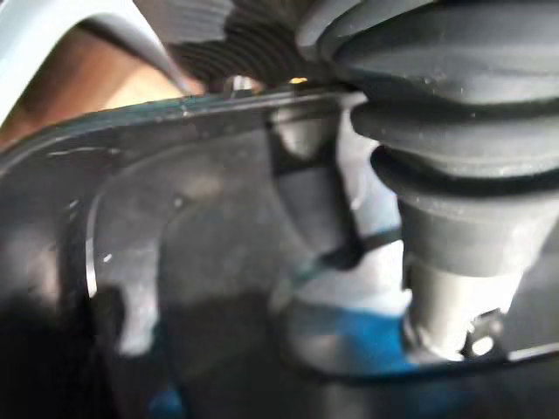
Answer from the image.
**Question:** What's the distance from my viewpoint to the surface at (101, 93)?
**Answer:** 209 millimetres.

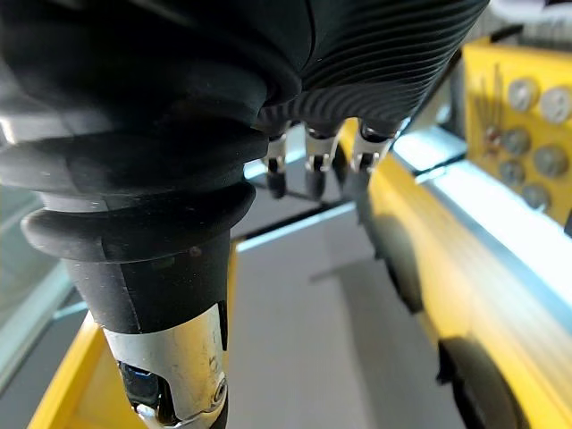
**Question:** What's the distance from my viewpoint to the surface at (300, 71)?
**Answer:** 77 millimetres.

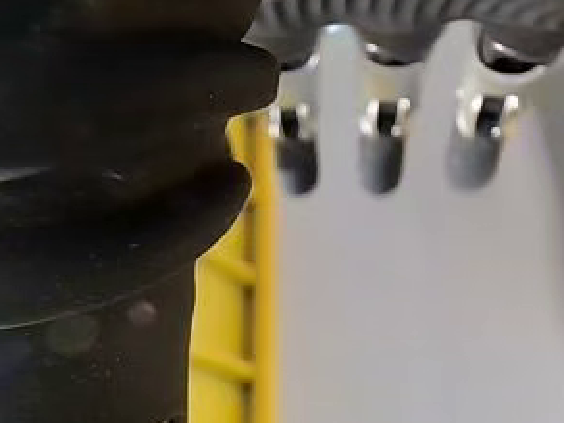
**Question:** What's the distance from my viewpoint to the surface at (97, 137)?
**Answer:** 55 millimetres.

